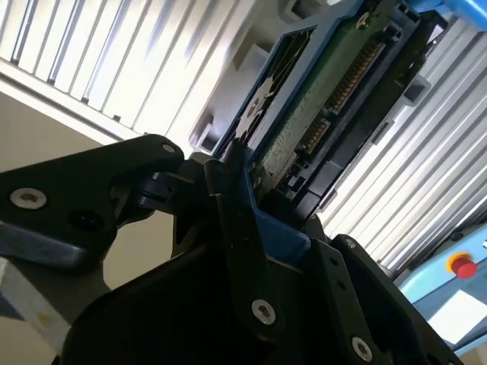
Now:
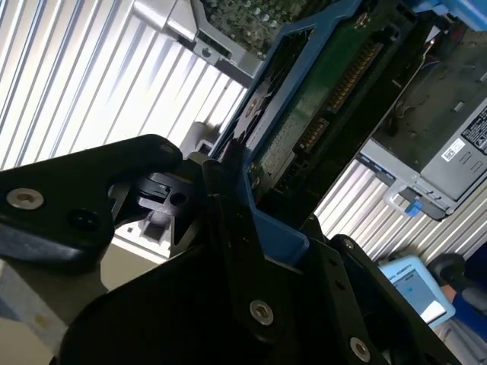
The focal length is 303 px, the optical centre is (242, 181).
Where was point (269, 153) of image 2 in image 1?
moved
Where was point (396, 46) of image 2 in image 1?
moved
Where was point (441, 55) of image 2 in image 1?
out of view
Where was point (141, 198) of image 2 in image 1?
moved
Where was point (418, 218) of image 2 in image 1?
out of view
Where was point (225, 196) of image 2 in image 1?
on the gripper
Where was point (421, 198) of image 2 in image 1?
out of view
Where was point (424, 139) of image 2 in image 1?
out of view
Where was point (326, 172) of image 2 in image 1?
moved
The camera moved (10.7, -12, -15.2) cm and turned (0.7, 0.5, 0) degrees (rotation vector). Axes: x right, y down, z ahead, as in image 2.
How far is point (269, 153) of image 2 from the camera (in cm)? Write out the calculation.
In image 1: it moved, so can't triangulate
Estimated depth ≈ 13.1 cm
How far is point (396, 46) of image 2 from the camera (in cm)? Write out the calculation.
In image 1: it moved, so can't triangulate
Estimated depth ≈ 10.4 cm
